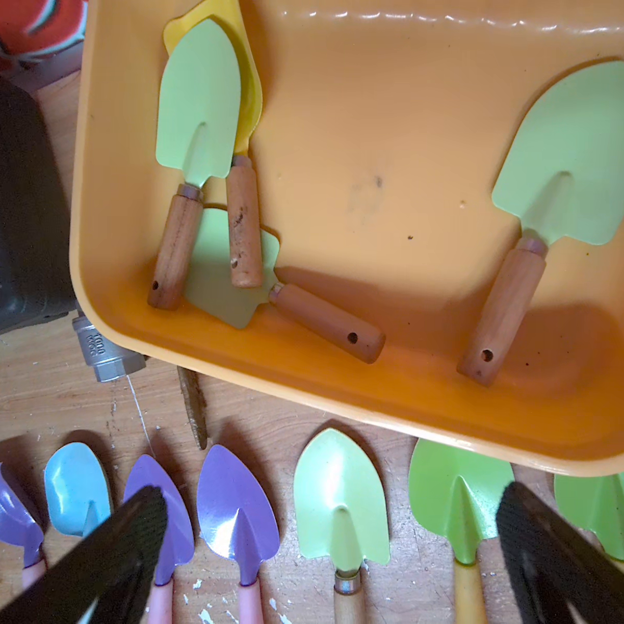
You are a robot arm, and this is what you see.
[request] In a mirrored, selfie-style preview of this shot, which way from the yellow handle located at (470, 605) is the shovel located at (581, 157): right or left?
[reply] left
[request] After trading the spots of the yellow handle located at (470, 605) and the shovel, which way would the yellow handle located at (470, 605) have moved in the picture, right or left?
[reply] right
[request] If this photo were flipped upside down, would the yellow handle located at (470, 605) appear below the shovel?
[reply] no
